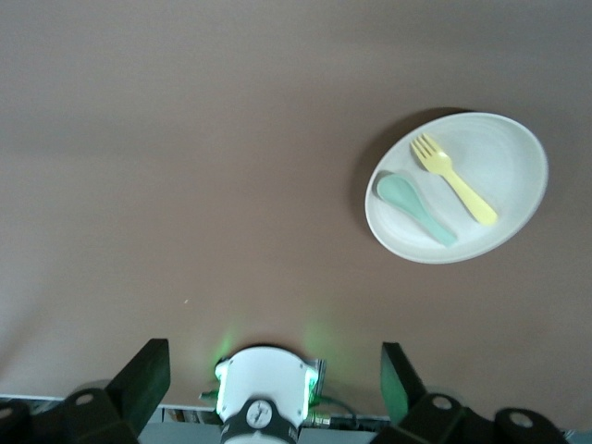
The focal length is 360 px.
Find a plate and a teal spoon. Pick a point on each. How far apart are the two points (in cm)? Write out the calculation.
Plate: pixel (494, 152), depth: about 39.8 cm
Teal spoon: pixel (395, 190), depth: about 42.2 cm
Offset across the image: about 11.3 cm
Depth offset = 42.2 - 39.8 = 2.4 cm
Distance = sqrt(offset across the image^2 + depth offset^2) = sqrt(11.3^2 + 2.4^2) = 11.6 cm
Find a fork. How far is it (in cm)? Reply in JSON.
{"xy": [428, 152], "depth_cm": 39.7}
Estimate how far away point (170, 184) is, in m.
0.436
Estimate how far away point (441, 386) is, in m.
0.680
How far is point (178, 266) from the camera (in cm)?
51.7
